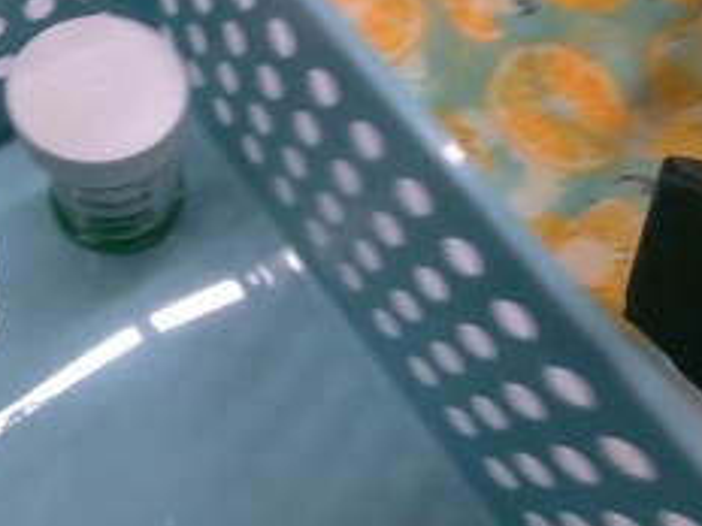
Is the small jar less wide than 0.019 m? no
To reach the light blue perforated basket at [630, 512], which vertical direction in the picture must the small jar travel? down
Across the image, toward the small jar, which way does the light blue perforated basket at [630, 512] need to go? Left or right? left
